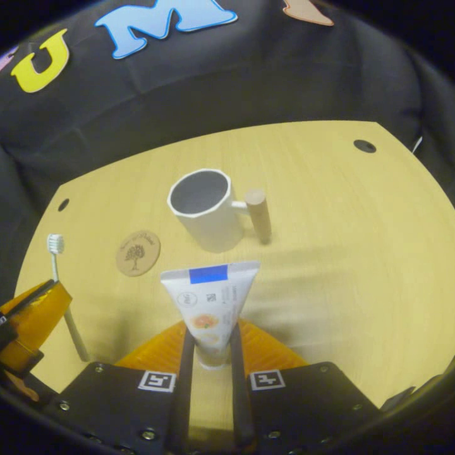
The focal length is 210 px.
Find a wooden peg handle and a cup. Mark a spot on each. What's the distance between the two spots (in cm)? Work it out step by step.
Wooden peg handle: at (254, 198), depth: about 20.7 cm
Cup: at (201, 188), depth: about 26.5 cm
Offset across the image: about 6.3 cm
Depth offset = 26.5 - 20.7 = 5.8 cm
Total distance = sqrt(offset across the image^2 + depth offset^2) = sqrt(6.3^2 + 5.8^2) = 8.6 cm
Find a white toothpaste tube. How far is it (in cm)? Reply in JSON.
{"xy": [206, 289], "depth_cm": 10.1}
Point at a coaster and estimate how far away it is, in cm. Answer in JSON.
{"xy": [136, 254], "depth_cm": 33.1}
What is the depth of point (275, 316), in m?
0.230
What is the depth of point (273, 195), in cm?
33.2
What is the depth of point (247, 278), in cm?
9.9
